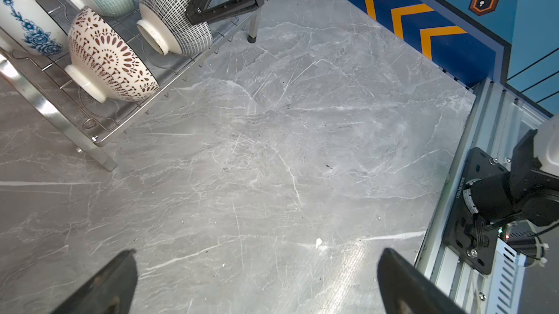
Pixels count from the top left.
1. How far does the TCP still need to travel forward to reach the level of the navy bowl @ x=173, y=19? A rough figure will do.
Approx. 25 centimeters
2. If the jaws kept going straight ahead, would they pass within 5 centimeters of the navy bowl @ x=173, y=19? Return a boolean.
False
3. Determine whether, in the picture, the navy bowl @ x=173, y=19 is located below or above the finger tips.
Above
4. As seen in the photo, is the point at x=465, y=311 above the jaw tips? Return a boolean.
False
